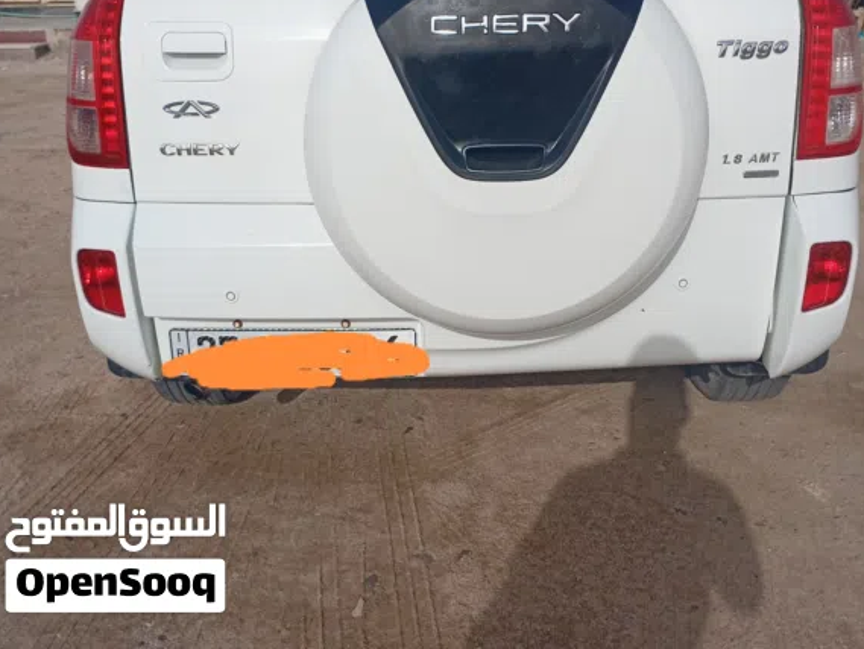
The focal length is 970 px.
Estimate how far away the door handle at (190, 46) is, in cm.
194.5
